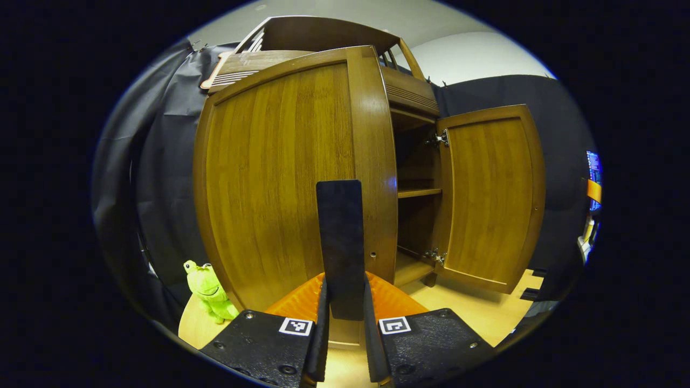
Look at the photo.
* **the vertical black handle breadth:** 2.8 cm
* **viewer distance to the vertical black handle:** 10.9 cm
